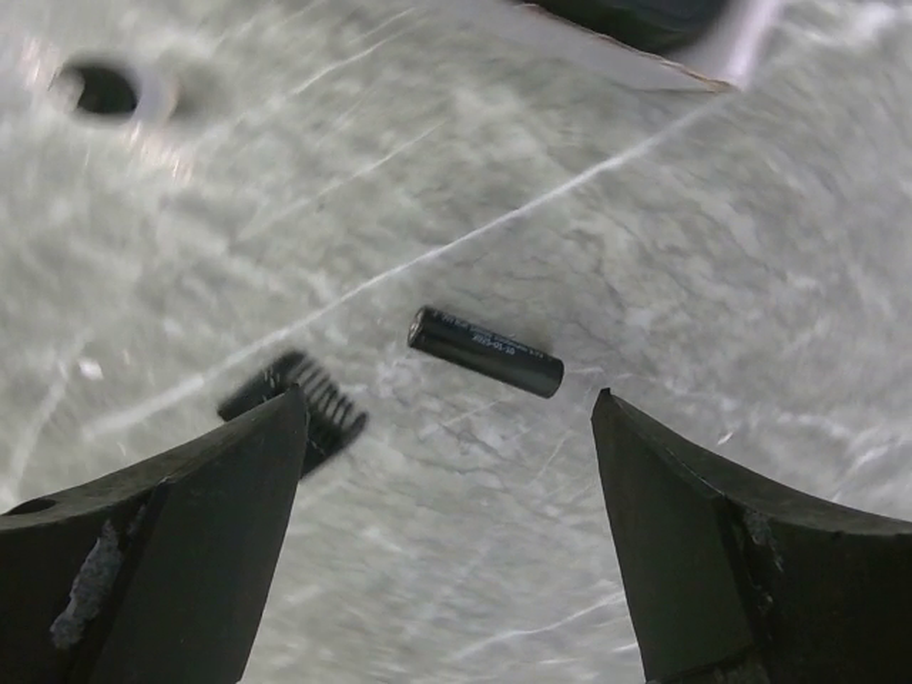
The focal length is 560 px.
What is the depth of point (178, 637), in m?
0.09
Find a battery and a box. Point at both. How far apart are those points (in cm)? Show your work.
Battery: pixel (438, 334), depth ≈ 22.4 cm
Box: pixel (720, 63), depth ≈ 15.2 cm
Offset in the image plane ≈ 10.9 cm
Depth offset = 22.4 − 15.2 = 7.2 cm
Straight-line distance = √(offset in the image plane² + depth offset²) = √(10.9² + 7.2²) = 13.1 cm
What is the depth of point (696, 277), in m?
0.24
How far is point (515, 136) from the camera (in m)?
0.21
